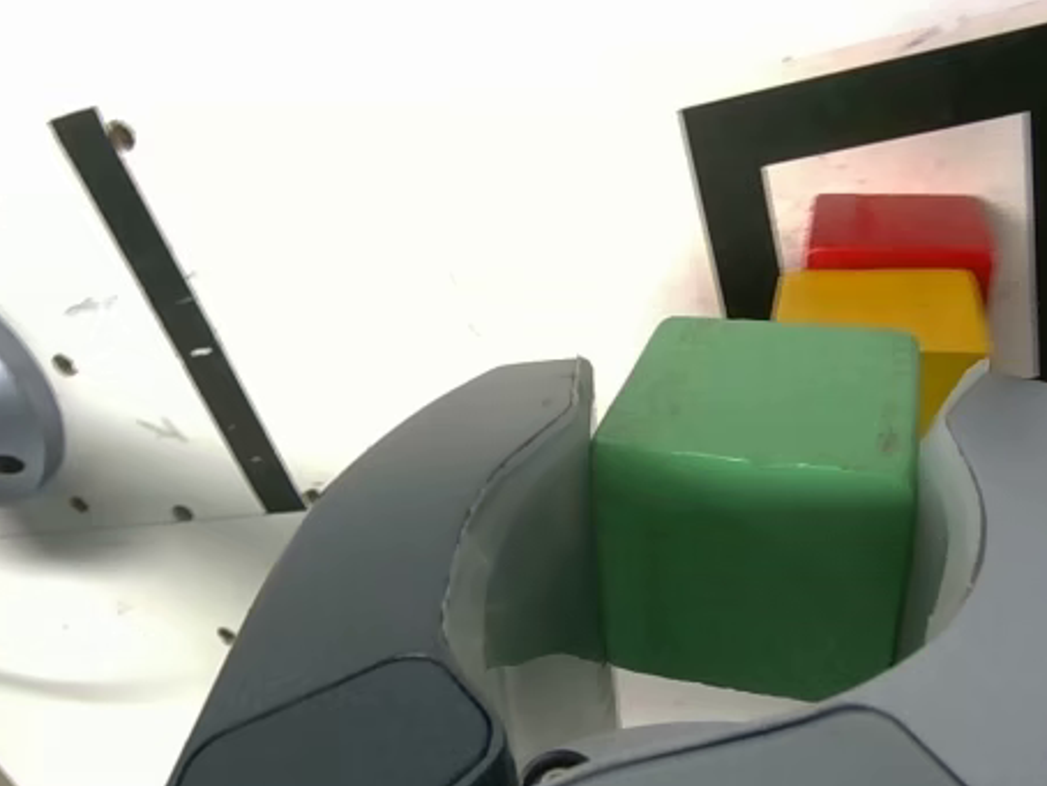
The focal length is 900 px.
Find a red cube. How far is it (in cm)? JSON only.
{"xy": [902, 227], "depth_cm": 20.7}
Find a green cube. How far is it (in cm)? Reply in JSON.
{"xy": [764, 503], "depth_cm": 10.5}
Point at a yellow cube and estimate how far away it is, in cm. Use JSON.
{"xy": [889, 310], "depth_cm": 18.3}
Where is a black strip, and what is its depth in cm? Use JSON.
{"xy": [171, 300], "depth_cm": 29.9}
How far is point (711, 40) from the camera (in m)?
0.215
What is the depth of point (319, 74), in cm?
24.4
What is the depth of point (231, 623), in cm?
38.7
